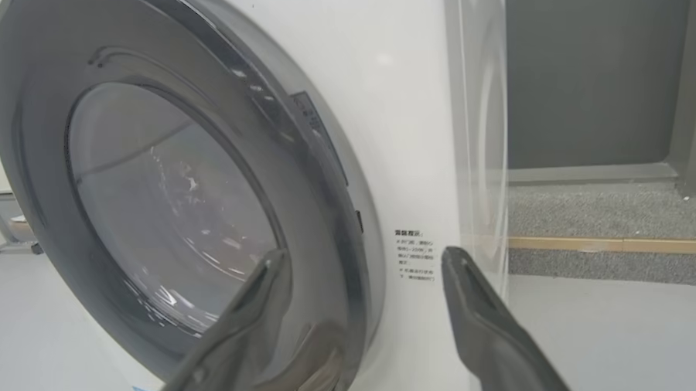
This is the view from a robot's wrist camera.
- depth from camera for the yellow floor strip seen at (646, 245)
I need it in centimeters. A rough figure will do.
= 81
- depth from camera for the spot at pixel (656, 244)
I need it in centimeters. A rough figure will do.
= 80
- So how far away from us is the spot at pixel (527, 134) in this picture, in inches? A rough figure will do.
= 41
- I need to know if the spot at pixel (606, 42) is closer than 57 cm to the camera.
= nope
